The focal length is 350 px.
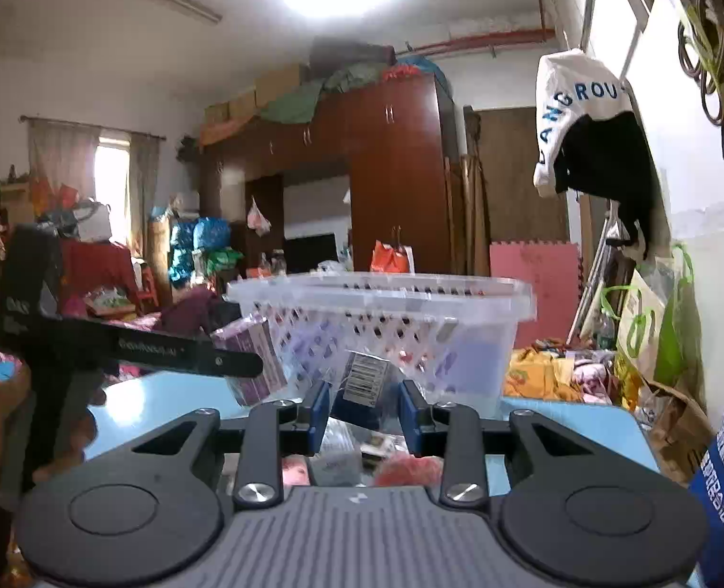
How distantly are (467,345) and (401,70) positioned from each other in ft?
9.480

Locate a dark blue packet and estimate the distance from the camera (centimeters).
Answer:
(362, 391), 12.5 centimeters

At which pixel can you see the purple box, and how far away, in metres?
(269,382), 0.253 metres

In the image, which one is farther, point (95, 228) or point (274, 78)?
point (274, 78)

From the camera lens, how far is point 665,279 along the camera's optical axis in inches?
29.28

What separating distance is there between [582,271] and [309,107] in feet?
8.762

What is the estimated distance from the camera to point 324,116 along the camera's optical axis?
9.155 ft

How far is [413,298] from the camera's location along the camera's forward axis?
0.238 m

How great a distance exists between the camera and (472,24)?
248.0cm

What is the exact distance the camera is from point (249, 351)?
25.1cm

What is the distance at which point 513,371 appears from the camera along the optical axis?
3.108 feet

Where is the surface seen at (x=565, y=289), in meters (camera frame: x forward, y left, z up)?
(2.435, -1.577, 0.045)

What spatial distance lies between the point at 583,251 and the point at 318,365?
110.16 inches

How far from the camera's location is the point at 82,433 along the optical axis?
6.41 inches

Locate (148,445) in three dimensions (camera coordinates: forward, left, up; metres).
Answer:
(0.069, 0.052, -0.036)

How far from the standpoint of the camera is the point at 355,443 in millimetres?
229

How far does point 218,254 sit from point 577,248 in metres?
3.142

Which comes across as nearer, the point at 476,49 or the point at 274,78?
the point at 476,49

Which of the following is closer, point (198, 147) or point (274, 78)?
point (274, 78)
